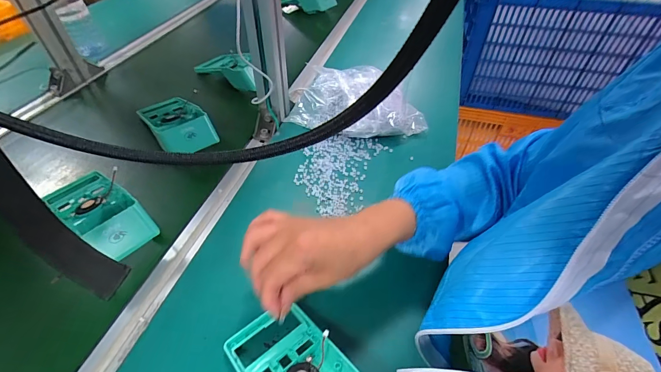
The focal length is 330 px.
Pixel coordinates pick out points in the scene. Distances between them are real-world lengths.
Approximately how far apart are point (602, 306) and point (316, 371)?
227 millimetres

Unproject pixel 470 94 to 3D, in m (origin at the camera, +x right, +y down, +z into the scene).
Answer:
(0.511, -0.333, 1.203)

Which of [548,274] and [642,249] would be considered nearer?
[642,249]

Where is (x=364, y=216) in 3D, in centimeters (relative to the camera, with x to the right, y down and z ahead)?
(3.5, 3.2, 33.7)

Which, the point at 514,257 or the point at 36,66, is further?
the point at 36,66

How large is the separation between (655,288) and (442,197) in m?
0.17

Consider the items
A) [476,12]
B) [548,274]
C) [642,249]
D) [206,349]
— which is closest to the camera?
[642,249]

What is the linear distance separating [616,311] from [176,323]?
0.37 meters

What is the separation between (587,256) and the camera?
190mm

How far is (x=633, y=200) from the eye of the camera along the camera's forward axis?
18.0cm

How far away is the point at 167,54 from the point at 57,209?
58.1 centimetres

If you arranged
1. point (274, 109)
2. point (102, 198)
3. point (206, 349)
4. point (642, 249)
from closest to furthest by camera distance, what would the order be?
point (642, 249)
point (206, 349)
point (102, 198)
point (274, 109)

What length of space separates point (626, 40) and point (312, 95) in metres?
1.02

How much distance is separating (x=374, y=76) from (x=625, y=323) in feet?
1.63

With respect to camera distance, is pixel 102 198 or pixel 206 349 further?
pixel 102 198

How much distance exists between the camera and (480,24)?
1.01 metres

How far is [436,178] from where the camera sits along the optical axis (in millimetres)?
355

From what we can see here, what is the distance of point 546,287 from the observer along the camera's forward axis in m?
0.22

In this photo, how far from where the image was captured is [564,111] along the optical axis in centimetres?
117.3

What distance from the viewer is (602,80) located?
3.489ft

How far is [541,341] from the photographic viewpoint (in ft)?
0.70

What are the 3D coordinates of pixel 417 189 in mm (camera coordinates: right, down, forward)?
(92, 4, 347)

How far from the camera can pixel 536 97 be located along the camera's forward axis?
1159 millimetres
